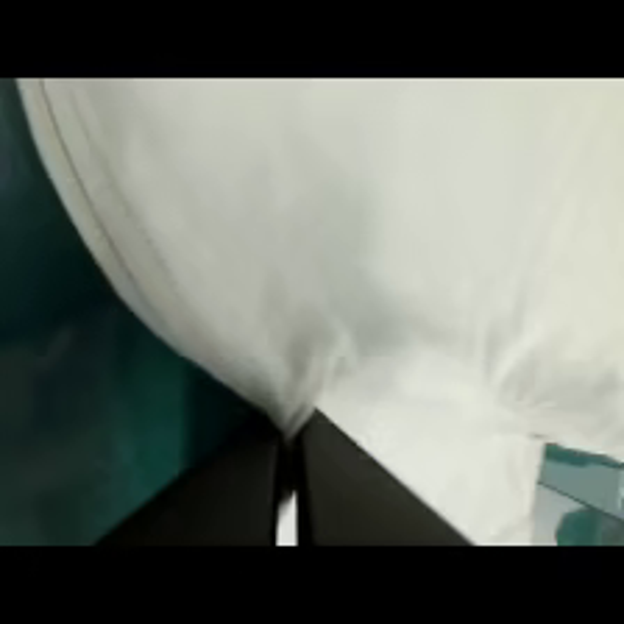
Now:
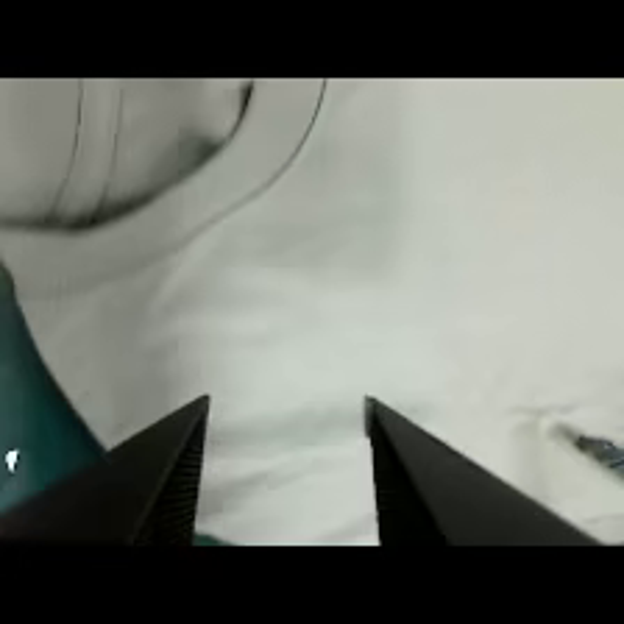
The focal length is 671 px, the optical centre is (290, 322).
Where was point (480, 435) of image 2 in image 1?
out of view
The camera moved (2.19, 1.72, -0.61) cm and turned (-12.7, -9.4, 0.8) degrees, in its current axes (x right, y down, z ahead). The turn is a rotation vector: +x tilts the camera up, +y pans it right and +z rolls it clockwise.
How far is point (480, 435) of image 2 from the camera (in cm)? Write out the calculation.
Match in image 1: out of view, so can't triangulate
Estimated depth ≈ 37.1 cm
